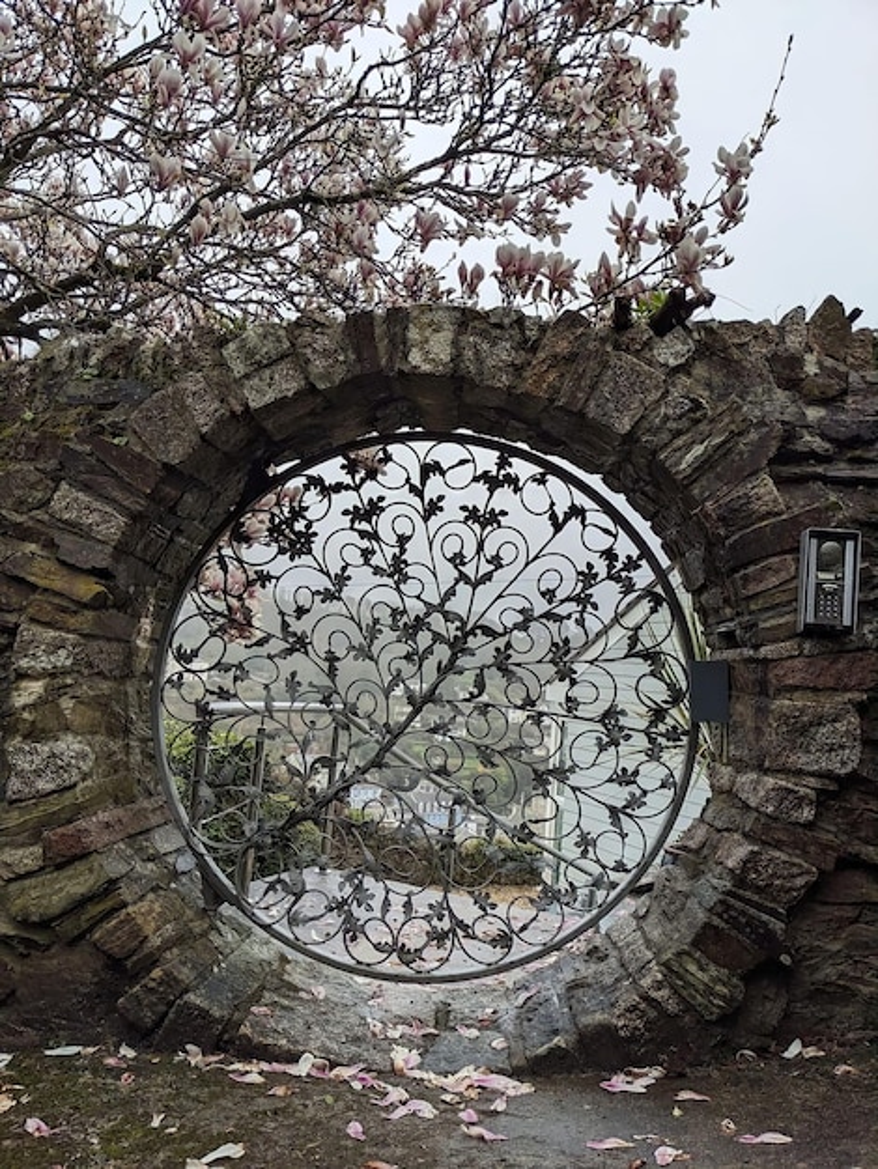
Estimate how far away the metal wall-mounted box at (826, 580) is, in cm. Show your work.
Endpoints: (831, 529), (827, 630)
Real size ≈ 25.8 cm
Size in pixels = √((831 − 827)² + (630 − 529)²) = 101 px
Focal length ≈ 930 px
Distance from the camera = focal length × real size ÷ size in pixels = 930 × 25.8 ÷ 101 = 237.6 cm
